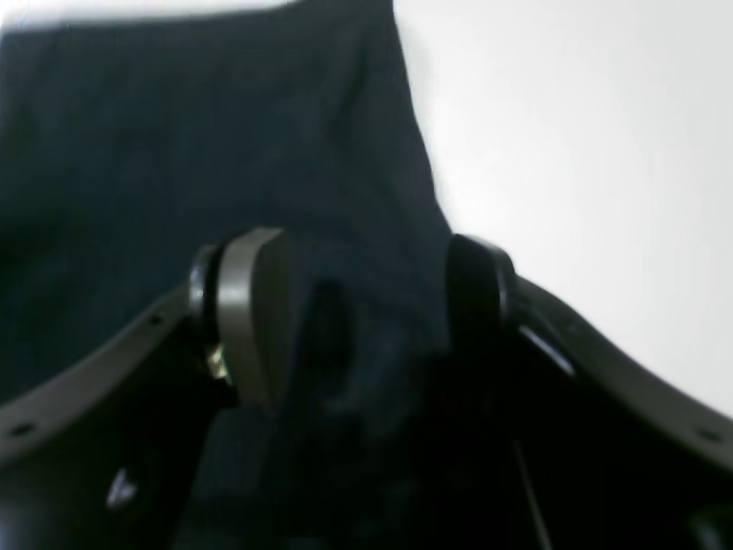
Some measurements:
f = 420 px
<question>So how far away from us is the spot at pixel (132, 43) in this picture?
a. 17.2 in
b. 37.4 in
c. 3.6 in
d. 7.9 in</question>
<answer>d</answer>
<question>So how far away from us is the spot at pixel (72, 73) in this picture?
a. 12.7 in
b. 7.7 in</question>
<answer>b</answer>
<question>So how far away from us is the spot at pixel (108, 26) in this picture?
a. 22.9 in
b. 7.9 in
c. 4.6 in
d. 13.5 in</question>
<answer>b</answer>
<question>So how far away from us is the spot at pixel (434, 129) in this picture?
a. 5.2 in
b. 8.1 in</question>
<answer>b</answer>
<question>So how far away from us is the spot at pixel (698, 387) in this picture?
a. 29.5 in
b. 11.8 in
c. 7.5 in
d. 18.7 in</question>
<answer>c</answer>
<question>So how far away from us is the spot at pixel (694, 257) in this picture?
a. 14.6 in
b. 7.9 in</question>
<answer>b</answer>
